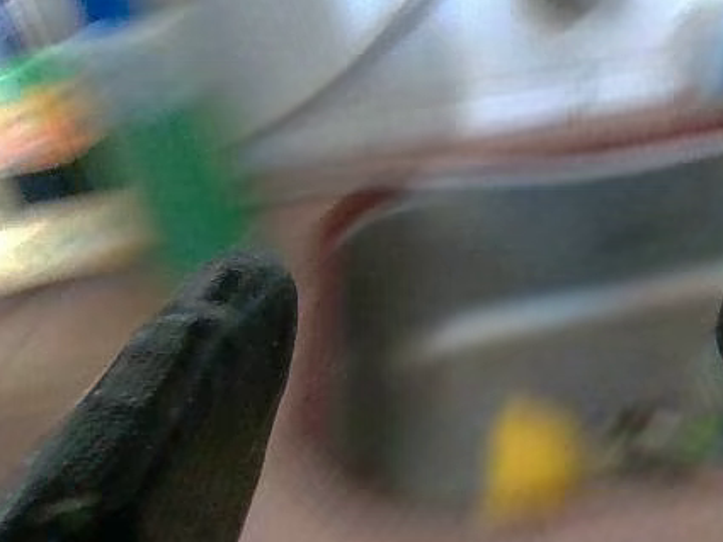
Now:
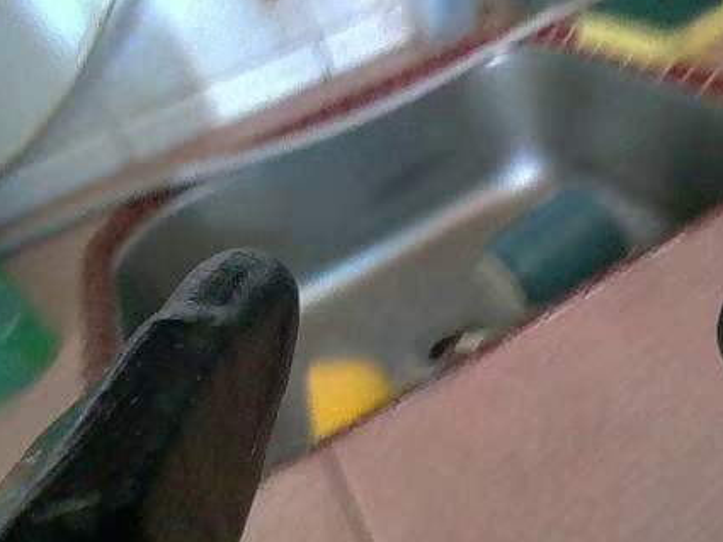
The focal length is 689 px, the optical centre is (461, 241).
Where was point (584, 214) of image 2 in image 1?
out of view
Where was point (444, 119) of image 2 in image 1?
[694, 189]
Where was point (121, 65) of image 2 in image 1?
[396, 58]
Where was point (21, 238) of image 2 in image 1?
[264, 195]
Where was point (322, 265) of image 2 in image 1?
[523, 301]
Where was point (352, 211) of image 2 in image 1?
[570, 256]
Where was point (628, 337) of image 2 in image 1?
out of view
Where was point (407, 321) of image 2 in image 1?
[595, 387]
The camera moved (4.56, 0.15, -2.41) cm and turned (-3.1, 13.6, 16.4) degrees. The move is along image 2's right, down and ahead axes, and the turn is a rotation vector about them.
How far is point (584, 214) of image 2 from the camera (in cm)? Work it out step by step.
Same point in image 1: out of view, so can't triangulate
Depth ≈ 50.0 cm
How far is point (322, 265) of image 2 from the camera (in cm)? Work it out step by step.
Same point in image 1: (523, 301)
Lens distortion: small
Without the rotation = (523, 301) rotated by (3.1, -13.6, -16.4) degrees = (370, 268)
Shift in x = 370 - 322 = 48 px
Pixels from centre = 370 - 461 = -91 px
Depth = (focal length * move right - pixels from centre * move ahead) / shift = (689 * 4.56 - (-91) * (-2.41)) / 48 = (3141.84 - 219.31) / 48 = 2922.53 / 48 = 60.9 cm
